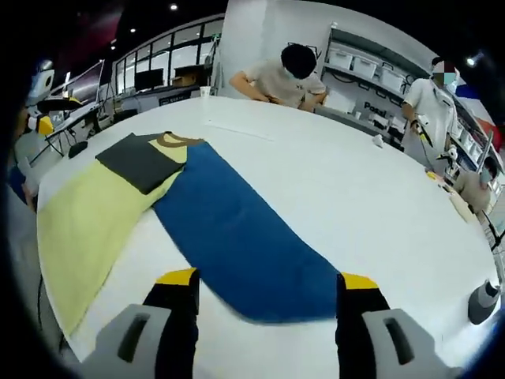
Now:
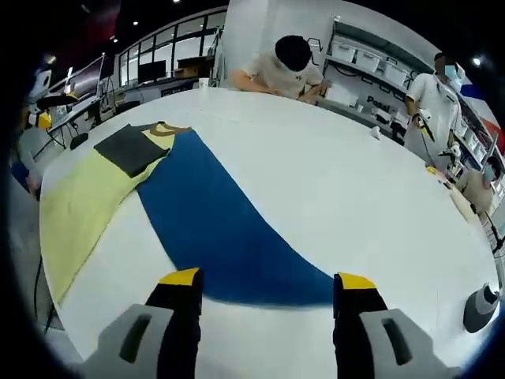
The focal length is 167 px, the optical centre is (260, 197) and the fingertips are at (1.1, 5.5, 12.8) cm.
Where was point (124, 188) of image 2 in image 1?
[138, 206]
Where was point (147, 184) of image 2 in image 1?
[165, 202]
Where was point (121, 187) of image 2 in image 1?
[135, 205]
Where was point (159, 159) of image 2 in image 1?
[175, 174]
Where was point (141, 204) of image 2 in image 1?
[162, 225]
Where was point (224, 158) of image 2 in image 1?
[243, 171]
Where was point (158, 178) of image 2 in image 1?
[176, 196]
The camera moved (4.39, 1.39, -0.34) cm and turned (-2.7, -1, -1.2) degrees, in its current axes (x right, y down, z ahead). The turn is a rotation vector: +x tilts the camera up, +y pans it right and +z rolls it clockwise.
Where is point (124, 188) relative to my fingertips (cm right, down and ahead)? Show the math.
Same point in image 1: (138, 206)
Lens distortion: too large to triangulate
Depth ≈ 18.9 cm
Right of the camera ≈ -20.4 cm
Down from the camera ≈ -1.4 cm
From the fingertips = (right, down, depth) - fingertips = (-20.4, -1.4, 18.9) - (1.1, 5.5, 12.8) = (-21.5, -6.9, 6.1) cm
Is that point where the fingertips would close? no
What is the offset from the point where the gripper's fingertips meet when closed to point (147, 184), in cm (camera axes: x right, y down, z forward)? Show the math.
Same point in image 1: (165, 202)
Lens distortion: too large to triangulate
Depth ≈ 21.3 cm
Right of the camera ≈ -17.1 cm
Down from the camera ≈ -2.0 cm
From the fingertips = (right, down, depth) - fingertips = (-17.1, -2.0, 21.3) - (1.1, 5.5, 12.8) = (-18.2, -7.5, 8.5) cm
Is that point where the fingertips would close? no
